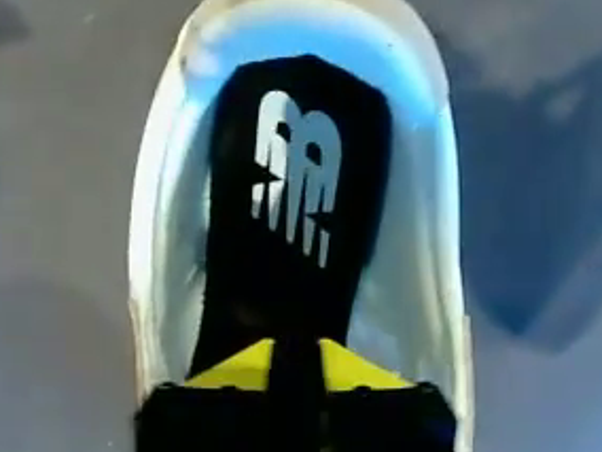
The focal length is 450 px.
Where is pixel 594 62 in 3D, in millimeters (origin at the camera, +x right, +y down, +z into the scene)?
(149, -78, 179)

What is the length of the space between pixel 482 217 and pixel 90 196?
18.4 cm

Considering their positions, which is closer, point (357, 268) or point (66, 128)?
point (357, 268)

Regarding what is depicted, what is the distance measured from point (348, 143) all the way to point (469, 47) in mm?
91

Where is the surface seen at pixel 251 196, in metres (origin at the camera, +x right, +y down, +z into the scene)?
(-0.015, -0.009, 0.138)

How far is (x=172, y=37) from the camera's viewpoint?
0.173 meters

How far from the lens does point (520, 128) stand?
0.187 meters

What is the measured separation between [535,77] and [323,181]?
124 millimetres

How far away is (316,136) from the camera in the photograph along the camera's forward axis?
0.440 ft

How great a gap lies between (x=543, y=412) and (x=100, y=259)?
0.272 metres

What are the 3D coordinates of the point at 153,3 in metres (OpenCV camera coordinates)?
(-0.064, -0.095, 0.168)

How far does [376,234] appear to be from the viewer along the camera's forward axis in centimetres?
14.4

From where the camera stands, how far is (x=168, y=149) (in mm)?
105

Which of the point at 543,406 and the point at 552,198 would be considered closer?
the point at 552,198

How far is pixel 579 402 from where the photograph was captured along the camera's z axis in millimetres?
237

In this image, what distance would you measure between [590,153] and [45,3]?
0.278 meters

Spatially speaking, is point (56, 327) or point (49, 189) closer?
point (49, 189)

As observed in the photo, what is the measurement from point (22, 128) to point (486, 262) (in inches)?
9.23

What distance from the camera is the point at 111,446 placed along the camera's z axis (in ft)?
0.771

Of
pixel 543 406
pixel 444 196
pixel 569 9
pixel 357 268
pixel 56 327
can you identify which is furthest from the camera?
pixel 543 406

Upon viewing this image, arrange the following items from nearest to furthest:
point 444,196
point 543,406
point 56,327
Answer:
point 444,196
point 56,327
point 543,406

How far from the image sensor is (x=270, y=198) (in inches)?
5.55

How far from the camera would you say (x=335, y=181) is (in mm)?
139
